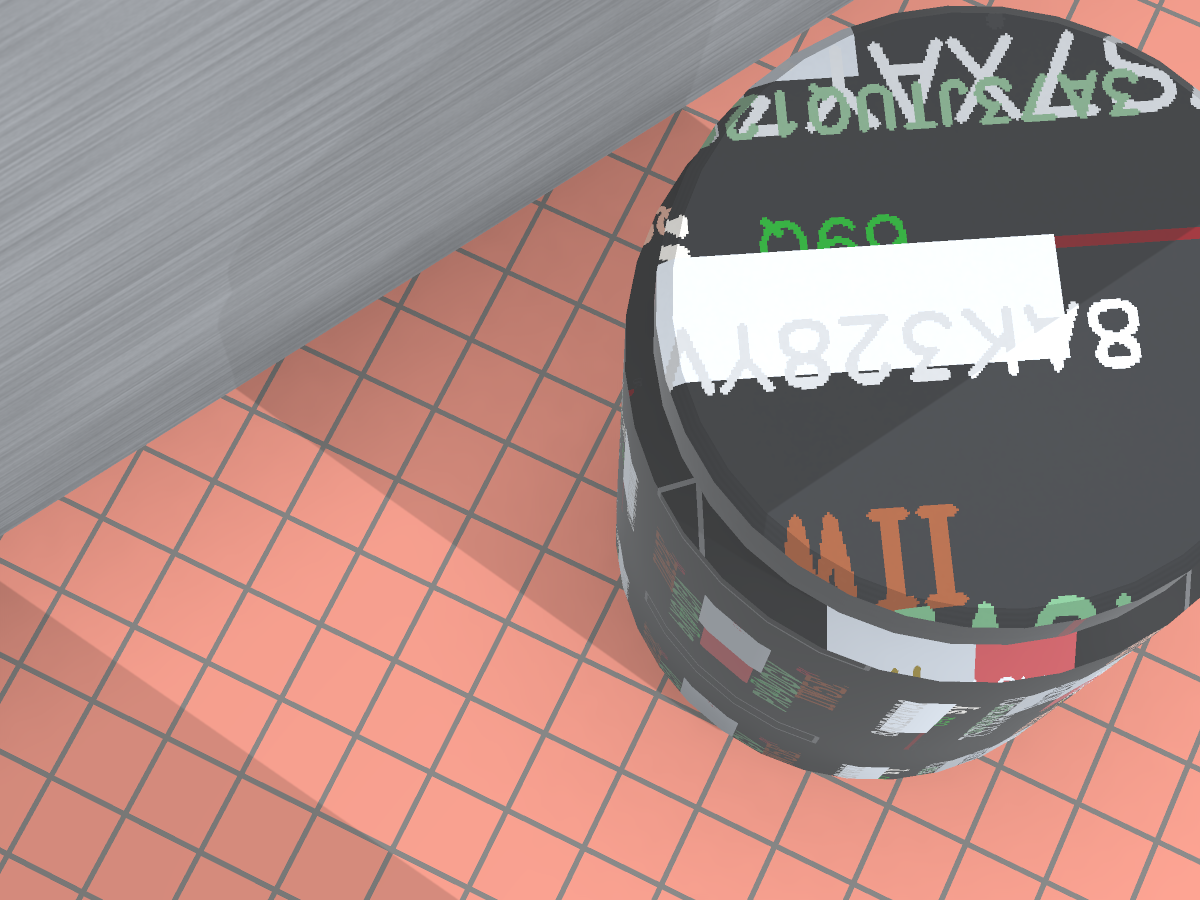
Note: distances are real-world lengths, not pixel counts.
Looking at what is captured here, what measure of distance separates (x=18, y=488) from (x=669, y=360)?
0.149 meters

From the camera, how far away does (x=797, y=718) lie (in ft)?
1.086

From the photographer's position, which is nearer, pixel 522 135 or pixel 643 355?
pixel 643 355

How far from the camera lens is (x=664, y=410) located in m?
0.279

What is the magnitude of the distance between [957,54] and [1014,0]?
0.498 feet

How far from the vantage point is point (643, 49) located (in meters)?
0.363

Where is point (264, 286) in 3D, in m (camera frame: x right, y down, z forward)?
(-0.055, -0.027, 0.353)

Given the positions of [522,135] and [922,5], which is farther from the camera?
[922,5]

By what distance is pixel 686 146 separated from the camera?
41.3cm

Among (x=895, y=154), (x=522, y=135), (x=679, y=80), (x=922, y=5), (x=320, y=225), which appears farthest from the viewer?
(x=922, y=5)

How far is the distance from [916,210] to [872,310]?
15 millimetres

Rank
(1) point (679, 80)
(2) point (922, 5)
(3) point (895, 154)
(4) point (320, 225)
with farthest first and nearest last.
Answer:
(2) point (922, 5), (1) point (679, 80), (4) point (320, 225), (3) point (895, 154)

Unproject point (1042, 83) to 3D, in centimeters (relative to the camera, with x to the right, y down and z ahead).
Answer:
(5.7, -4.7, 27.7)

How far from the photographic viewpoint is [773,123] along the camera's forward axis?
0.276 m

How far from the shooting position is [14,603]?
388 mm

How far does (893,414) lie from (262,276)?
0.124 meters

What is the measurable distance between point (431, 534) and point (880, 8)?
135 mm

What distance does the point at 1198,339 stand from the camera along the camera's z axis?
0.268 metres

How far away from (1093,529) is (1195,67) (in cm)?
18.6

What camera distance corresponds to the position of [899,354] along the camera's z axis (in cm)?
26.7

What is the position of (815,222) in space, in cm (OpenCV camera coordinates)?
(2.7, -2.9, 27.2)

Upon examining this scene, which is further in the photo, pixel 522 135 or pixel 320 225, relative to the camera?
pixel 522 135

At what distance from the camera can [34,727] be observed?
0.383 meters
